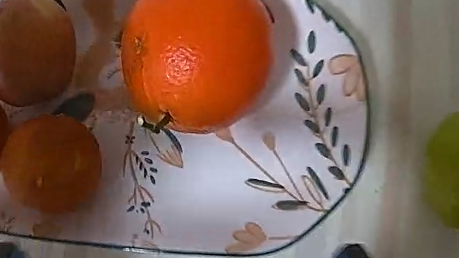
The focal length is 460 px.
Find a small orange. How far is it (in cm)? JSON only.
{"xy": [195, 45], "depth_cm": 19.7}
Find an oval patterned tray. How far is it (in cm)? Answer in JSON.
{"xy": [247, 187], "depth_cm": 24.5}
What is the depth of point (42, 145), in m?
0.223
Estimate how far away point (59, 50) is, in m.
0.242
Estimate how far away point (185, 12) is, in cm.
19.8
